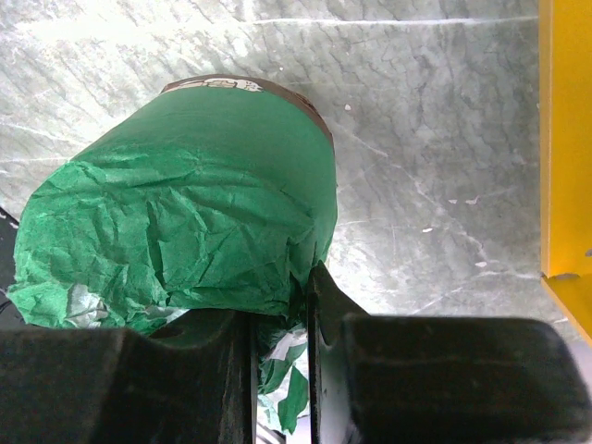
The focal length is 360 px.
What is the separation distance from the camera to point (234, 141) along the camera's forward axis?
11.2cm

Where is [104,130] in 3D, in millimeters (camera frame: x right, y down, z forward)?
(-125, -56, 228)

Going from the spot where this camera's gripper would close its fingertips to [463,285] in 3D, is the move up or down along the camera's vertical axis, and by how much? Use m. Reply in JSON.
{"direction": "down", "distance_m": 0.047}

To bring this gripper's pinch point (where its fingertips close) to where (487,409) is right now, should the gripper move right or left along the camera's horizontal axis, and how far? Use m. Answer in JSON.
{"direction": "right", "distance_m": 0.018}

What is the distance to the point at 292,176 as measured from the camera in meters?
0.118

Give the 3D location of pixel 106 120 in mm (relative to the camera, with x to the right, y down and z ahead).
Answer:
(-122, -61, 224)

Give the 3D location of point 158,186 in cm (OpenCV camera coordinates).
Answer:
(-4.0, -0.9, 10.0)

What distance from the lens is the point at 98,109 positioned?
0.719 feet

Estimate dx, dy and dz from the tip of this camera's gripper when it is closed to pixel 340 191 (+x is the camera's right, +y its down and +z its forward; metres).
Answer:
(0.031, -0.037, 0.120)

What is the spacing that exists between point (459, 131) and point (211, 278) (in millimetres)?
215

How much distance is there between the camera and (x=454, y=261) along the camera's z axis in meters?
0.326

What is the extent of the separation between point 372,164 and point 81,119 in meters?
0.190

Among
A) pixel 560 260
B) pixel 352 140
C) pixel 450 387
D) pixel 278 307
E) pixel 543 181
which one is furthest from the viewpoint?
pixel 560 260

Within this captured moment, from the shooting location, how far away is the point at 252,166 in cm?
10.6

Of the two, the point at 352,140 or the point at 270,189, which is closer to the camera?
the point at 270,189

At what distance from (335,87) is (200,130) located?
0.434 feet

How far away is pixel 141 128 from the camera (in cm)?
11.5

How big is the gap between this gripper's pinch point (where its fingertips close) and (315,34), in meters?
0.132

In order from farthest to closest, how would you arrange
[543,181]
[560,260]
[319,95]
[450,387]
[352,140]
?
[560,260]
[543,181]
[352,140]
[319,95]
[450,387]

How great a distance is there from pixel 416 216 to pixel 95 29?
0.805 feet

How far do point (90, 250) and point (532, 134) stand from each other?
0.904ft

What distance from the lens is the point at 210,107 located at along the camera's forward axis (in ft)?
0.422

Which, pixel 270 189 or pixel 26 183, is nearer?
pixel 270 189

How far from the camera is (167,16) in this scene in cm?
19.2

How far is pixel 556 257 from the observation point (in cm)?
31.9

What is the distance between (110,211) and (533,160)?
28.1 centimetres

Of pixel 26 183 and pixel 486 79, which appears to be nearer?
pixel 486 79
